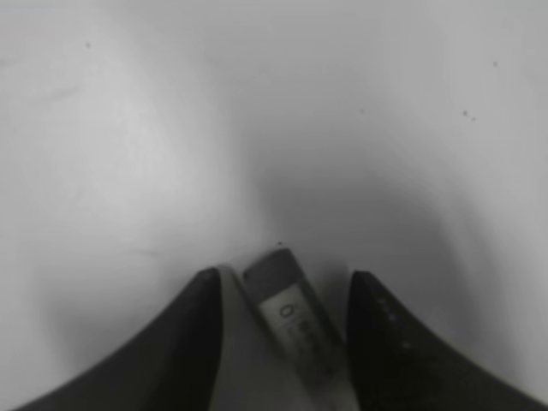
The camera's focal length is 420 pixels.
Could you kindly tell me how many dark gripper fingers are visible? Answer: Two gripper fingers
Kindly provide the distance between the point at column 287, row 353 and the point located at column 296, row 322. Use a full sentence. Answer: The point at column 287, row 353 and the point located at column 296, row 322 sit about 0.01 metres from each other.
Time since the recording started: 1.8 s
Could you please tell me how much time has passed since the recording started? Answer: 1.8 seconds have passed since the recording started.
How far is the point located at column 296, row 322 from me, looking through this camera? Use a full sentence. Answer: The point located at column 296, row 322 lies at roughly 0.11 metres from the camera.
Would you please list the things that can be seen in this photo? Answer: Two dark gripper fingers, a dark stick-like object with a lighter band, a pale surface
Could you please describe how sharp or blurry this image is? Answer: The image is blurry and low in detail, with soft edges throughout.
